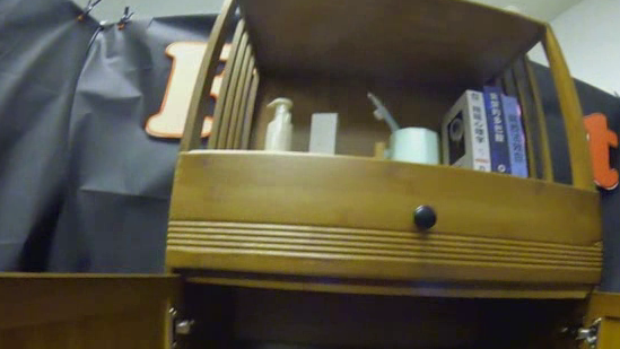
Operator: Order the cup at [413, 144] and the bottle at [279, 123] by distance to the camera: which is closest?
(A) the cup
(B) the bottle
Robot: (A)
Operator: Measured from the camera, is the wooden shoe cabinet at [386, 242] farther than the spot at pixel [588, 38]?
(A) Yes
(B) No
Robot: (B)
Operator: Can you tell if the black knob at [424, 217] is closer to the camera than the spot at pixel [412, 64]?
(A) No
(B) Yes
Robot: (B)
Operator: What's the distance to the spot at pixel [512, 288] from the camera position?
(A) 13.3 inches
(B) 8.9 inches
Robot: (A)
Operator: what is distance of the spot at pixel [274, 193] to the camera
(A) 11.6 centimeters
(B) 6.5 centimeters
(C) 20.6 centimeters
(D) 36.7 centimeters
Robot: (D)
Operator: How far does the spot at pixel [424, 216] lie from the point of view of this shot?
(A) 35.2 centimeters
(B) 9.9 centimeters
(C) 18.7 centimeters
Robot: (A)
